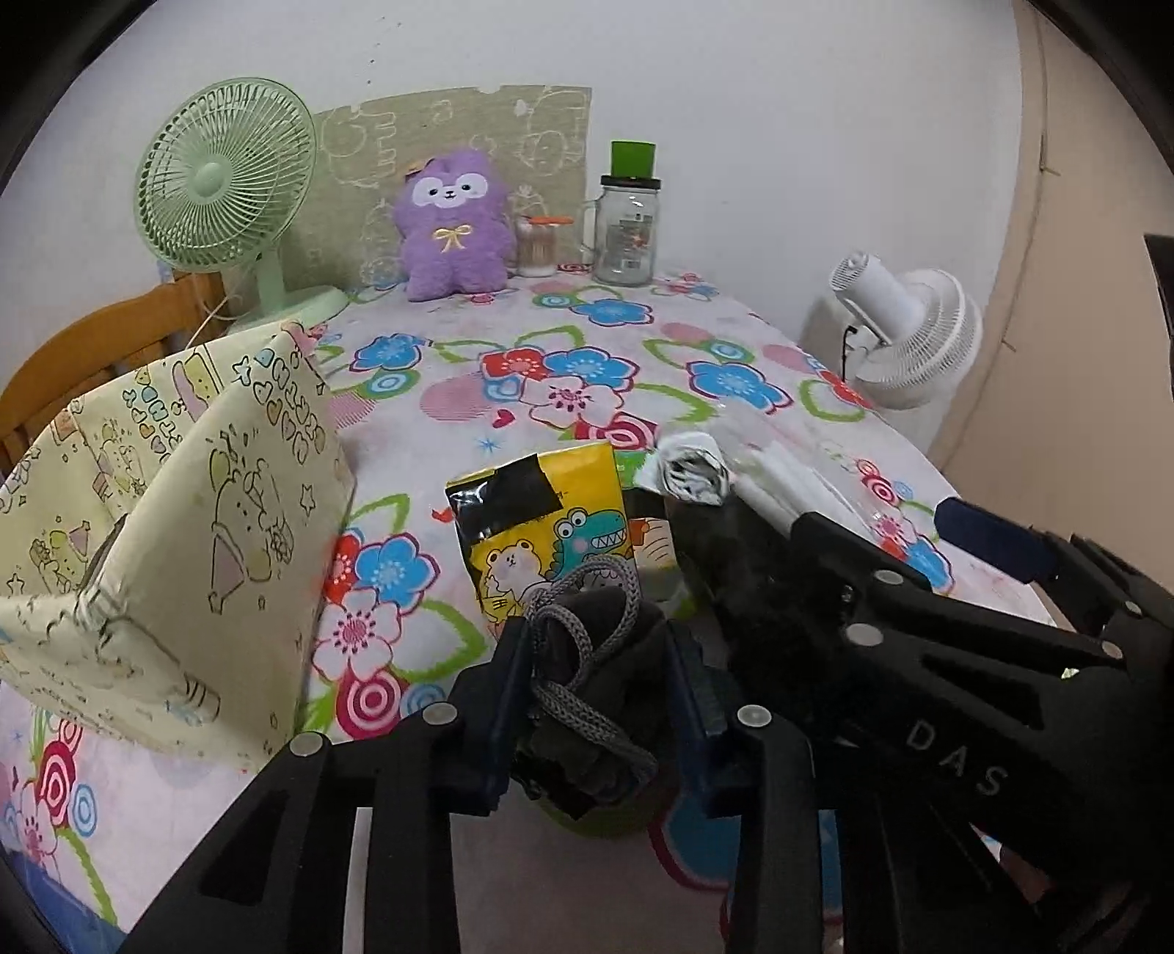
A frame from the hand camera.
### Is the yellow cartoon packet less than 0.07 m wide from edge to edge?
yes

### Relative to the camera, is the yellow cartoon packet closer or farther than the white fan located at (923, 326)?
closer

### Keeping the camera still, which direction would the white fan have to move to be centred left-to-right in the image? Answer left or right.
left

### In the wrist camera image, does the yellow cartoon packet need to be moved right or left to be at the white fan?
right

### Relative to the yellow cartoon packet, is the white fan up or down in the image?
up

